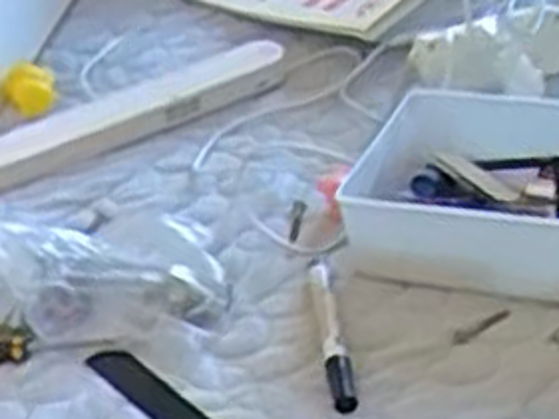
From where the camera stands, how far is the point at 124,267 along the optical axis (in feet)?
2.649

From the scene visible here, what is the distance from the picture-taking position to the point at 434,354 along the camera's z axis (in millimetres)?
737

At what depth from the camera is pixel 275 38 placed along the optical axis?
1055 millimetres

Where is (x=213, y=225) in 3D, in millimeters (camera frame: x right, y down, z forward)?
(-44, 11, 881)

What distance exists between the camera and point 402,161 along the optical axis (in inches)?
34.17

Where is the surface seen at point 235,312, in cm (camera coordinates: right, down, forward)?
(-2.6, 6.4, 79.9)

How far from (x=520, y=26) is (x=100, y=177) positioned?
0.327 m

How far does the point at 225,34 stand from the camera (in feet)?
3.651

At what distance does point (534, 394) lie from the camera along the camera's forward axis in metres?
0.700

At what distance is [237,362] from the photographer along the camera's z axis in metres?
0.765

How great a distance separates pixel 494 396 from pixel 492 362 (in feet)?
0.091

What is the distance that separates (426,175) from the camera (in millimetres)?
842

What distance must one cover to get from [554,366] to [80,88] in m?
0.501

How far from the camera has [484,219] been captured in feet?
2.465

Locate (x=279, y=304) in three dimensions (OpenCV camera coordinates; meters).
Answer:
(0.000, 0.060, 0.803)

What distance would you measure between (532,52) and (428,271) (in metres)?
0.246
